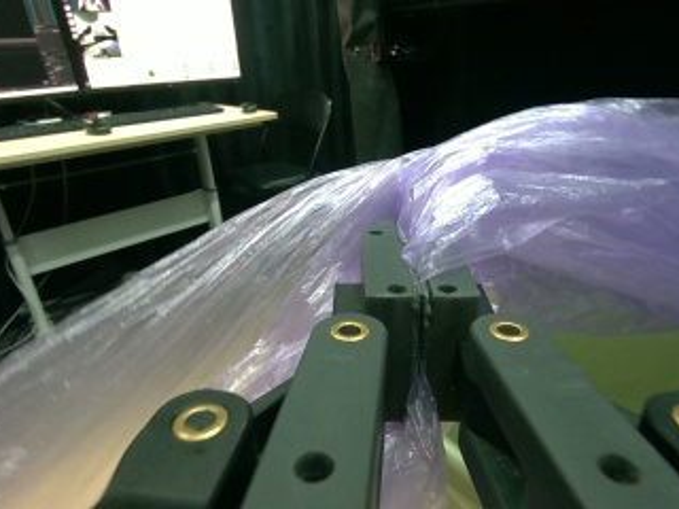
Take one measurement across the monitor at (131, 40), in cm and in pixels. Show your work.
Physical span ≈ 59.2 cm
Edges: (74, 45), (235, 33)
Span in the image = sqrt((235 - 74)^2 + (45 - 33)^2) = 161 px
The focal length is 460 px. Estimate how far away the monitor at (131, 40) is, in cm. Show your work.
Distance from the camera = focal length * physical span / span in the image = 460 * 59.2 / 161 = 169.1 cm
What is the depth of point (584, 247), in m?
0.112
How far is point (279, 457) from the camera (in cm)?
5.2
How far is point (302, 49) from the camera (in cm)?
233.1
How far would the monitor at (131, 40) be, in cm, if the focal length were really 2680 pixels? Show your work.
Distance from the camera = focal length * physical span / span in the image = 2680 * 59.2 / 161 = 985.4 cm
